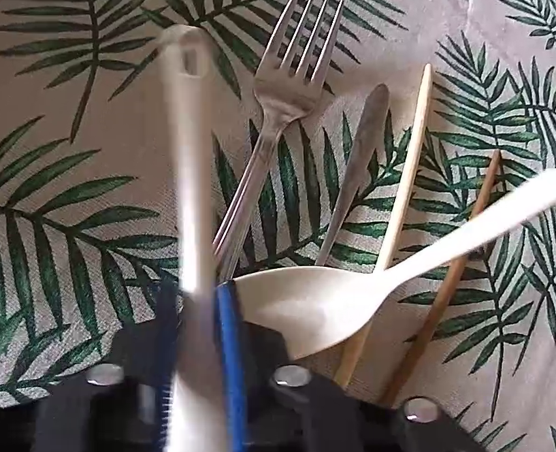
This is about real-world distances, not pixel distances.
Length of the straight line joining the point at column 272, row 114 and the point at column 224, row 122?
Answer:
1.9 centimeters.
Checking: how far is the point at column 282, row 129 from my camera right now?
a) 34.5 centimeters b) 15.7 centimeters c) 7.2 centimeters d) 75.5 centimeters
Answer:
b)
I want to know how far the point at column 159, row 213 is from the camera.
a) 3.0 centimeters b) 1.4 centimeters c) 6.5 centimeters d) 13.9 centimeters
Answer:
d)
